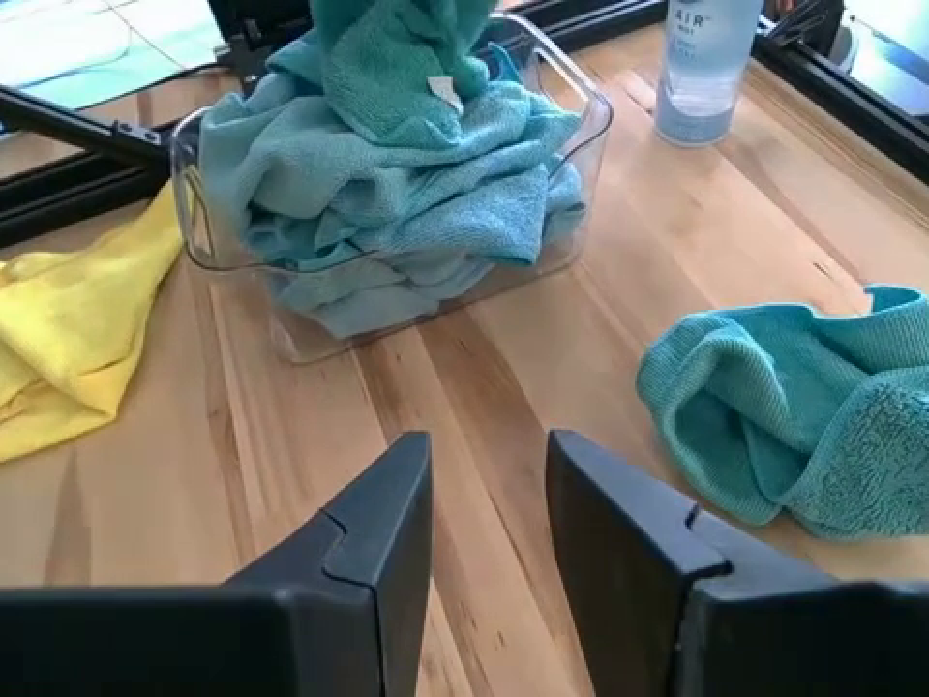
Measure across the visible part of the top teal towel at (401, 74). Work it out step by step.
Physical span ≈ 10.8 cm
Opposite edges: (297, 74), (486, 74)
Span in the image = 486 - 297 = 189 px
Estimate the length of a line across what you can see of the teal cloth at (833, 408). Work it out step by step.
Physical span ≈ 10.6 cm
Opposite edges: (819, 316), (853, 538)
Span in the image = √((853 - 819)² + (538 - 316)²) = 225 px
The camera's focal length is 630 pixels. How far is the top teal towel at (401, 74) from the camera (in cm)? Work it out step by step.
Distance = focal length · physical span / span in the image = 630 · 10.8 / 189 = 36.0 cm
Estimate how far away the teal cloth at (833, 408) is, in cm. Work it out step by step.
Distance = focal length · physical span / span in the image = 630 · 10.6 / 225 = 29.7 cm
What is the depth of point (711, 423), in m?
0.332
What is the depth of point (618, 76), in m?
0.556
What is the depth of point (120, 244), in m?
0.504
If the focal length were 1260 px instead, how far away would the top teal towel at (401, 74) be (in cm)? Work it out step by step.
Distance = focal length · physical span / span in the image = 1260 · 10.8 / 189 = 72.0 cm
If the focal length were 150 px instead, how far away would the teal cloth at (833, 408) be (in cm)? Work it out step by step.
Distance = focal length · physical span / span in the image = 150 · 10.6 / 225 = 7.1 cm
